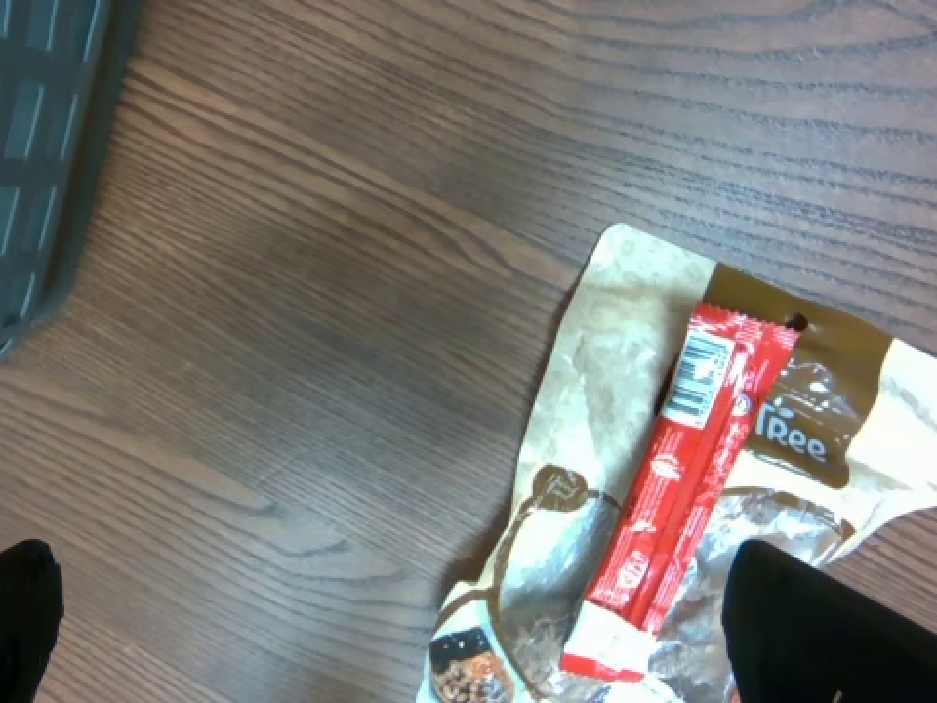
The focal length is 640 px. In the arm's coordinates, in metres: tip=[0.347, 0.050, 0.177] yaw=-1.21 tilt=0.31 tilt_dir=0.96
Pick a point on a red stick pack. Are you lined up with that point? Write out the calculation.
Red stick pack: pixel (736, 350)
Spot straight below the gripper: (457, 348)
Offset right in the picture ~ 0.097 m
Offset up in the picture ~ 0.011 m
Picture right, in the arm's axes = (cos(yaw), sin(yaw)) = (cos(-1.21), sin(-1.21)) = (0.353, -0.936)
Picture up, in the arm's axes = (-sin(yaw), cos(yaw)) = (0.936, 0.353)
Move = offset right * picture right + offset up * picture up = 0.097 * (0.353, -0.936) + 0.011 * (0.936, 0.353) = (0.045, -0.087) m
Goal = tip + move = (0.347, 0.050) + (0.045, -0.087) = (0.392, -0.037) m
Distance to move = sqrt(0.045**2 + (-0.087)**2) = 0.098 m
Lined up (within 0.02 m)? 0.098 >= 0.02, so no
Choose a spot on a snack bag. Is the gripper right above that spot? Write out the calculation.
Snack bag: pixel (867, 418)
Spot straight below the gripper: (457, 348)
Offset right in the picture ~ 0.150 m
Offset up in the picture ~ -0.015 m
Picture right, in the arm's axes = (cos(yaw), sin(yaw)) = (cos(-1.21), sin(-1.21)) = (0.353, -0.936)
Picture up, in the arm's axes = (-sin(yaw), cos(yaw)) = (0.936, 0.353)
Move = offset right * picture right + offset up * picture up = 0.150 * (0.353, -0.936) + (-0.015) * (0.936, 0.353) = (0.039, -0.146) m
Goal = tip + move = (0.347, 0.050) + (0.039, -0.146) = (0.386, -0.096) m
Distance to move = sqrt(0.039**2 + (-0.146)**2) = 0.151 m
Lined up (within 0.02 m)? 0.151 >= 0.02, so no
